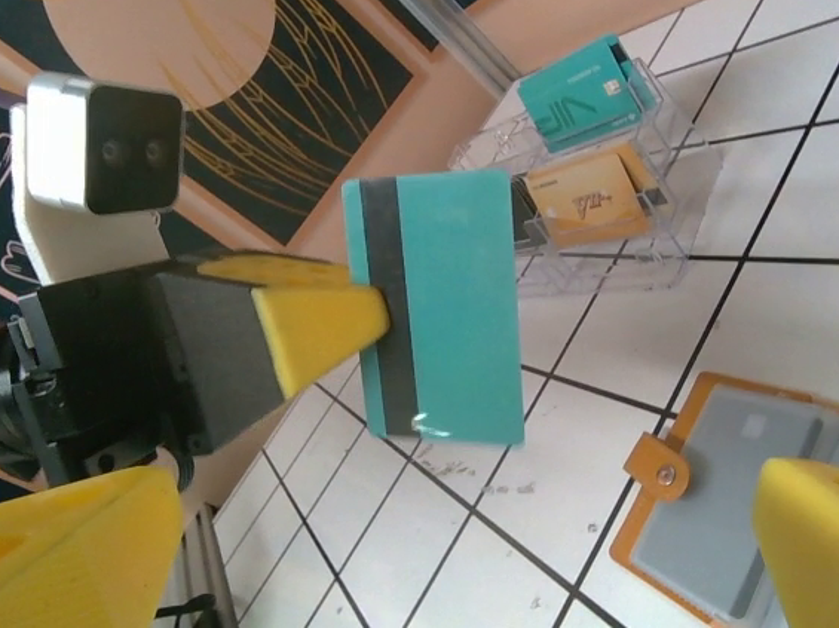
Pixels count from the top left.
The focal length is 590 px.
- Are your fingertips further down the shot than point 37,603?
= no
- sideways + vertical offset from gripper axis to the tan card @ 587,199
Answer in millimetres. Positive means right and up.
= (87, -56)
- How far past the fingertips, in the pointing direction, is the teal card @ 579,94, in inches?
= 13.1
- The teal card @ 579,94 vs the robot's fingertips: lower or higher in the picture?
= higher
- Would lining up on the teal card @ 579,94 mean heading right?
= yes
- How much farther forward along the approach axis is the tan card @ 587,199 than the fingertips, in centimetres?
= 30.6
